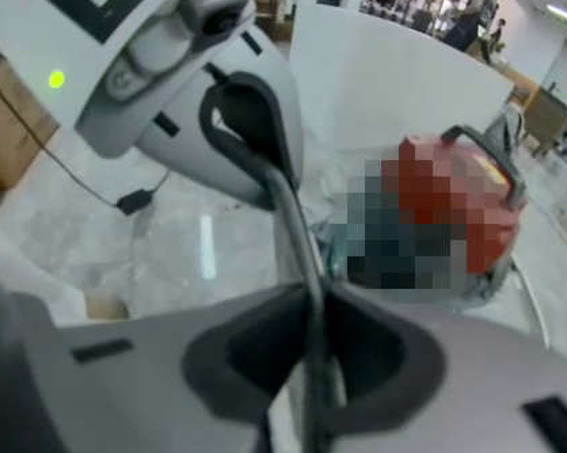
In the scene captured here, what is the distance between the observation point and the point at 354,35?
1.519 ft

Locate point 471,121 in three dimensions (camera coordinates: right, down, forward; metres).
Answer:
(1.257, -0.661, 0.894)

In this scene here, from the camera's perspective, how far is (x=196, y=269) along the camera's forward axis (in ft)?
1.823

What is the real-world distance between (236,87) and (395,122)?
0.990 m

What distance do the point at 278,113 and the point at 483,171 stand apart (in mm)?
282

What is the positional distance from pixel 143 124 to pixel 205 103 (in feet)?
0.099

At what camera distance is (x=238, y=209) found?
0.665m

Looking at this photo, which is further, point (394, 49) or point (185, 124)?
point (394, 49)

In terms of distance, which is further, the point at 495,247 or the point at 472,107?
the point at 472,107

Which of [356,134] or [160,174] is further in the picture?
[356,134]

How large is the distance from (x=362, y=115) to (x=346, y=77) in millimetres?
199

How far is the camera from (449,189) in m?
0.173

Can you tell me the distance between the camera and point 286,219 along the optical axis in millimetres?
122

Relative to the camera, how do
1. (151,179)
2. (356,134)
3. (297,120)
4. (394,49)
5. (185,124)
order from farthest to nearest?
(356,134), (151,179), (394,49), (297,120), (185,124)

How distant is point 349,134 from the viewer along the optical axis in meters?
0.821

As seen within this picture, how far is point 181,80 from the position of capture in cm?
7.3

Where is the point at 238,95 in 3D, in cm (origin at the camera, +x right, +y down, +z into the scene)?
(-3.1, -7.9, 10.9)

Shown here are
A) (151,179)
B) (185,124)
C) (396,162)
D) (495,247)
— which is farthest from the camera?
(151,179)

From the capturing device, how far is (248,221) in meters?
0.643

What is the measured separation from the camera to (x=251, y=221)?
2.110 ft

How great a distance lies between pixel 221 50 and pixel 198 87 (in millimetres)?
22

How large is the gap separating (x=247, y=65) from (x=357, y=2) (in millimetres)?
3788

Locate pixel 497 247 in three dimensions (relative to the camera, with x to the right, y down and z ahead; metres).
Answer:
(0.230, 0.036, 0.155)
